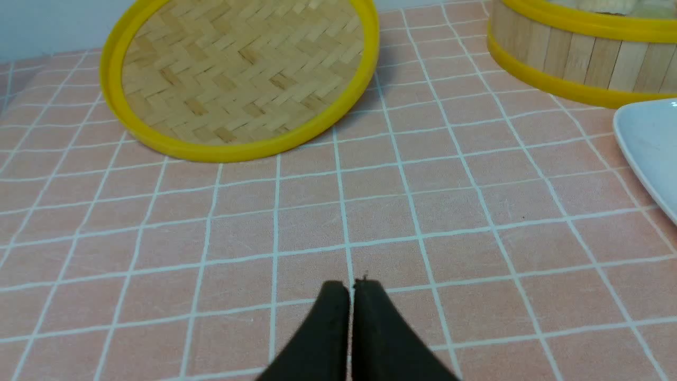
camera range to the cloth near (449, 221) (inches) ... 12
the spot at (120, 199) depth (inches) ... 14
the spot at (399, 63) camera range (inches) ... 19
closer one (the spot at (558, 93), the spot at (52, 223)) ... spot at (52, 223)
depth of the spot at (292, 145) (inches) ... 15
